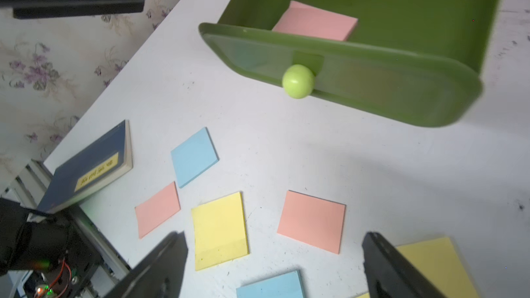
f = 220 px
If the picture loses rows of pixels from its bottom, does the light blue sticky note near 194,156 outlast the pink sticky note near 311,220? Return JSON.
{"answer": "yes"}

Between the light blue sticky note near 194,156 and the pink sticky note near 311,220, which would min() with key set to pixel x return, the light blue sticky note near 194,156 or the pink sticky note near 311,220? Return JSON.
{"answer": "the light blue sticky note"}

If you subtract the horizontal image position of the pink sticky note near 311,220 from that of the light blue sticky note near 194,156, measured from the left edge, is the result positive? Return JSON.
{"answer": "no"}

